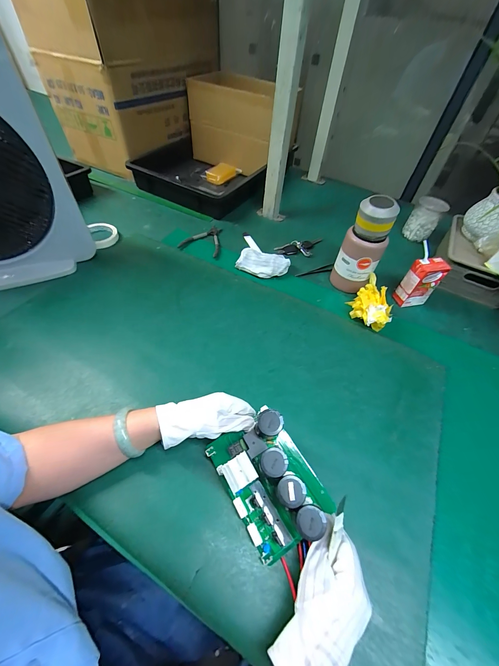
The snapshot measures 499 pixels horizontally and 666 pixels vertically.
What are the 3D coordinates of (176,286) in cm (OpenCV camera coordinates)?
(-16.9, -10.7, 61.0)

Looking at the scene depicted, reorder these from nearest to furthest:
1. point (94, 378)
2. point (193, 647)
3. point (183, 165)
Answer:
point (193, 647) → point (94, 378) → point (183, 165)

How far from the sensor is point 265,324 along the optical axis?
565 millimetres

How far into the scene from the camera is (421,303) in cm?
64.3

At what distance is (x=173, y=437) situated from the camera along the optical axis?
1.166 feet

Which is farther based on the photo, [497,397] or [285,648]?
[497,397]

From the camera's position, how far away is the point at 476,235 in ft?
2.145

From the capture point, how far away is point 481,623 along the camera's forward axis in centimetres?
31.3

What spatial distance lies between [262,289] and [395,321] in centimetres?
31.1

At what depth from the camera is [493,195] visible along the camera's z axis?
625 millimetres

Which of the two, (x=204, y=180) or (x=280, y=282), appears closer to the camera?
(x=280, y=282)

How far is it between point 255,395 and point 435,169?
210.3 centimetres

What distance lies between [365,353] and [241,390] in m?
0.267

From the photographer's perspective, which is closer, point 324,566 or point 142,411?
point 324,566

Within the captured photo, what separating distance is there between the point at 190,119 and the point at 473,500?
48.53 inches

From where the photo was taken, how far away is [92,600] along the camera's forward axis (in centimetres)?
33.4

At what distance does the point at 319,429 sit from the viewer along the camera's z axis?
43.5 centimetres

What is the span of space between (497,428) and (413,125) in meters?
1.668

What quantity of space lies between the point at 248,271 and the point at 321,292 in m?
0.185

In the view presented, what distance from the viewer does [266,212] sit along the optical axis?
0.833 meters

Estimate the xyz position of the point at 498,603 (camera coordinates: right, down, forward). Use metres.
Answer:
(0.306, 0.332, 0.326)

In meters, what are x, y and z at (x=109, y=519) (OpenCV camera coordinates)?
(-0.180, 0.239, 0.341)

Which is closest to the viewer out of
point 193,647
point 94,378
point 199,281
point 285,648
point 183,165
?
point 285,648
